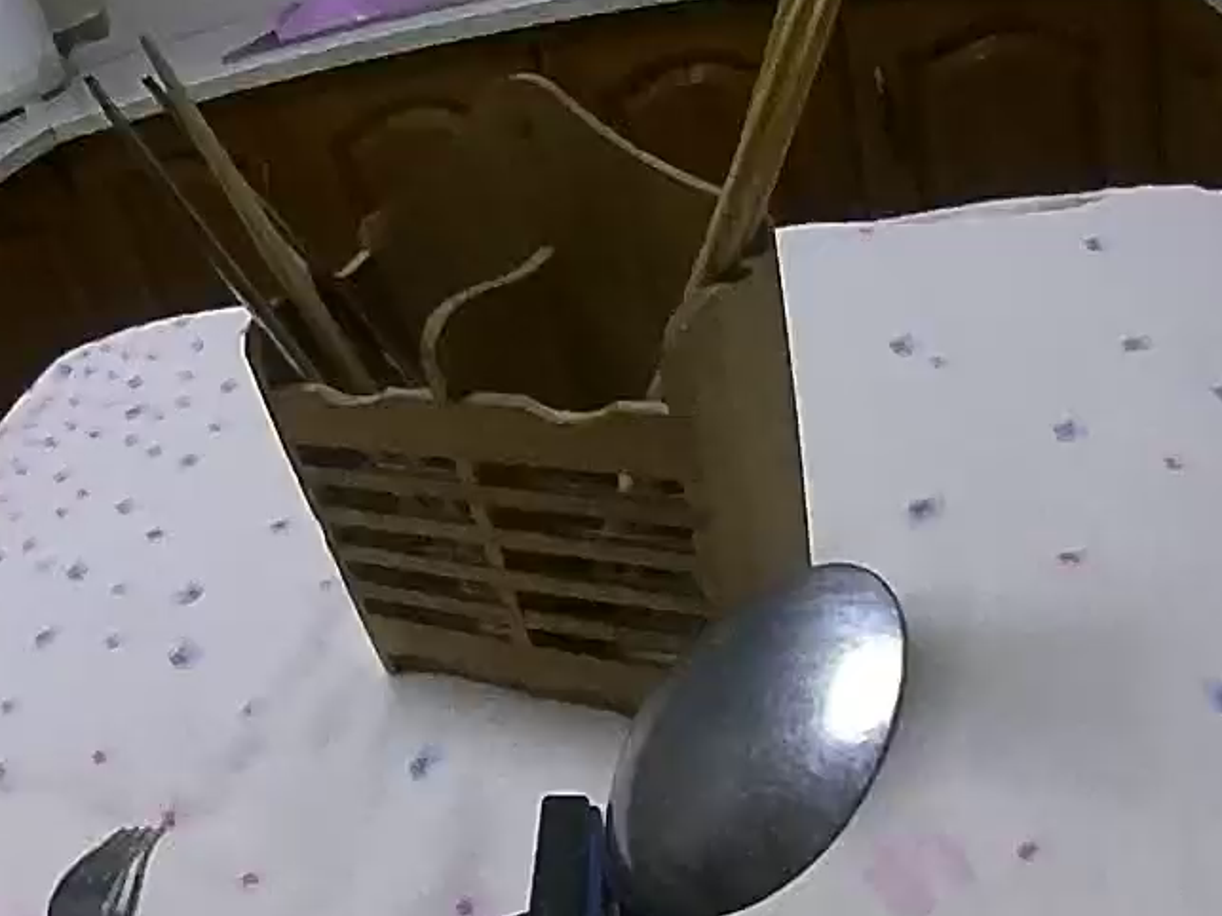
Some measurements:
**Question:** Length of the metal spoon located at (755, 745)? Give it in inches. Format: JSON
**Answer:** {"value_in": 1.5}

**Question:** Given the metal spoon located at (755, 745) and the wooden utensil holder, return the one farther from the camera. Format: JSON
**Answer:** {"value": "wooden utensil holder"}

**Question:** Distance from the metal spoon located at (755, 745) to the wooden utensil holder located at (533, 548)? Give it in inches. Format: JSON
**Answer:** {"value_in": 9.3}

